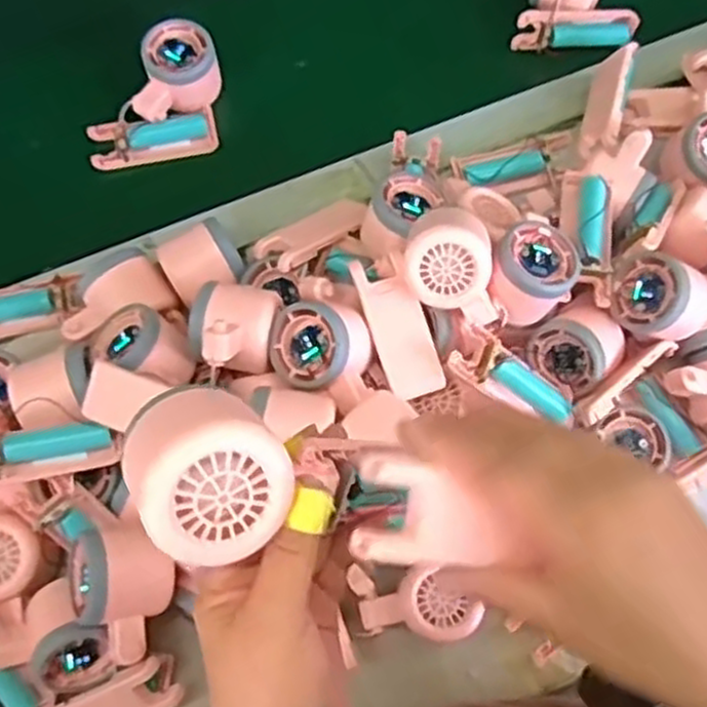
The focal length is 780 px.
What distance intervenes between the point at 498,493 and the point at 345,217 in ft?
1.165

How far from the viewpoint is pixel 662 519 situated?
0.934 feet

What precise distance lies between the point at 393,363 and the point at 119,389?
0.594 feet

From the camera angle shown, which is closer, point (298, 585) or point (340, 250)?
point (298, 585)

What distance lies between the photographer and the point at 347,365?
1.770ft

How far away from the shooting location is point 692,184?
611 millimetres

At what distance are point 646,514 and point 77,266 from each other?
479 millimetres

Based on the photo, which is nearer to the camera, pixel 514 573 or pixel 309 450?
pixel 514 573

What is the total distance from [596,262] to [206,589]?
37.7 centimetres

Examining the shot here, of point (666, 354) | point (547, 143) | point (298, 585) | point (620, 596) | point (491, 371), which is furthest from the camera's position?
point (547, 143)

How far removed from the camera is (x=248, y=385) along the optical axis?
1.701ft

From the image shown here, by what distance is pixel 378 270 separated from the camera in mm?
558

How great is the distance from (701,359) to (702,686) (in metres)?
0.369

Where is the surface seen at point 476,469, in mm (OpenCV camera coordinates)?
(47, 44, 298)

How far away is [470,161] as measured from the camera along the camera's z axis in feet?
2.100

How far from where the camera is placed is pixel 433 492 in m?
0.304

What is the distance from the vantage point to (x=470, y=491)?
30.0 cm

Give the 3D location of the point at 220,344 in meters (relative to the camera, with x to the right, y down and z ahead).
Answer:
(-0.085, -0.006, 0.502)

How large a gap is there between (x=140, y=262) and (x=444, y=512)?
370 mm

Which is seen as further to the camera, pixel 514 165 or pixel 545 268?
pixel 514 165

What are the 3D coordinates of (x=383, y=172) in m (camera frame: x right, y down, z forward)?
(0.025, -0.153, 0.667)

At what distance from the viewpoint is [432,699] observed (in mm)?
549

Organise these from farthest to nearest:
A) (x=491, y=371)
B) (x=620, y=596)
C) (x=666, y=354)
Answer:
(x=666, y=354)
(x=491, y=371)
(x=620, y=596)
